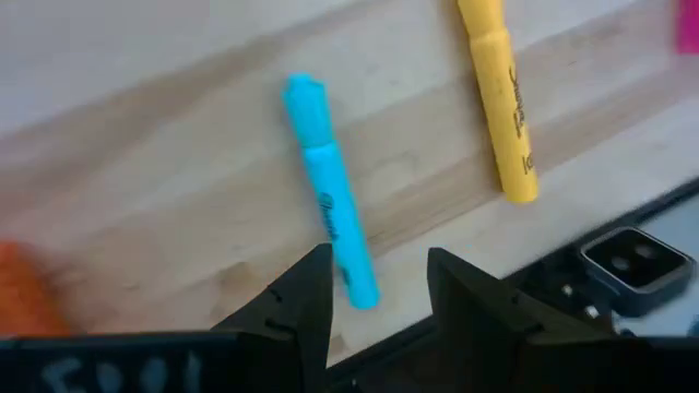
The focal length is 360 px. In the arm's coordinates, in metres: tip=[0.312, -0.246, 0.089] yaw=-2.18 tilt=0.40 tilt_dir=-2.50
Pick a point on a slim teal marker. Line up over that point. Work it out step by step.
Slim teal marker: pixel (327, 218)
Where the gripper would land: (329, 191)
Gap right in the image ≈ -0.001 m
Gap up in the image ≈ -0.015 m
Image right, in the arm's axes = (cos(yaw), sin(yaw)) = (cos(-2.18), sin(-2.18)) = (-0.572, -0.820)
Image up, in the arm's axes = (-sin(yaw), cos(yaw)) = (0.820, -0.572)
Move = gap right × image right + gap up × image up = -0.001 × (-0.572, -0.820) + (-0.015) × (0.820, -0.572) = (-0.012, 0.009) m
New position = tip + move = (0.312, -0.246) + (-0.012, 0.009) = (0.300, -0.237) m
Length of the move = √((-0.012)² + 0.009²) = 0.015 m
Already lined up (within 0.02 m)? 0.015 < 0.02, so yes
